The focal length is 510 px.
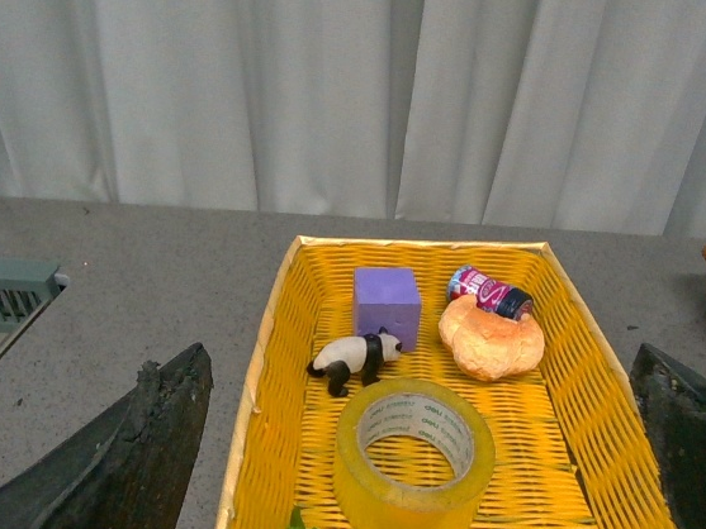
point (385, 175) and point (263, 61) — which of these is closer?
point (263, 61)

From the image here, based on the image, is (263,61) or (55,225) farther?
(55,225)

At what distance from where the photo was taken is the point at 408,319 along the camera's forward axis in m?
0.462

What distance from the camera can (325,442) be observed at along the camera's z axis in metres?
0.403

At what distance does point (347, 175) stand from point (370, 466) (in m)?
0.444

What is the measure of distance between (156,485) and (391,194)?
0.656 meters

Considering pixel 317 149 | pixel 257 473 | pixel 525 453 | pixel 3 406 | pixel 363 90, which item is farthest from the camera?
pixel 317 149

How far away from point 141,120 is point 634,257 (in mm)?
683

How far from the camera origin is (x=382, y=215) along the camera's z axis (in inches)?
28.69

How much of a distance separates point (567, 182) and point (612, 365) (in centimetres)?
36.5

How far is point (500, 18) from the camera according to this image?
0.580 meters

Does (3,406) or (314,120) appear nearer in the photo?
(3,406)

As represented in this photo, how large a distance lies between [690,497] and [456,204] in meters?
0.656

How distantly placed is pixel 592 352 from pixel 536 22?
1.221 feet

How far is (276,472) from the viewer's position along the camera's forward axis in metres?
0.353

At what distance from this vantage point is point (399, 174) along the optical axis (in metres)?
0.693

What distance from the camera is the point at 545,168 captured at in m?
0.667

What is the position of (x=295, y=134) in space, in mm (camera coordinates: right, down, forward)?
(-76, -173, 679)

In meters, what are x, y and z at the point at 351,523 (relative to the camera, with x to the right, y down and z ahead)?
(-0.001, 0.176, 0.342)

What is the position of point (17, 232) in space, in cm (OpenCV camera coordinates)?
(-44.1, -4.2, 67.5)

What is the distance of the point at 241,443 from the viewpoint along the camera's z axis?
325 mm

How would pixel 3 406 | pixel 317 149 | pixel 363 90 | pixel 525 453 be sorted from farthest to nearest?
pixel 317 149 → pixel 363 90 → pixel 3 406 → pixel 525 453

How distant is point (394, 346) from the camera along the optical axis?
1.478ft
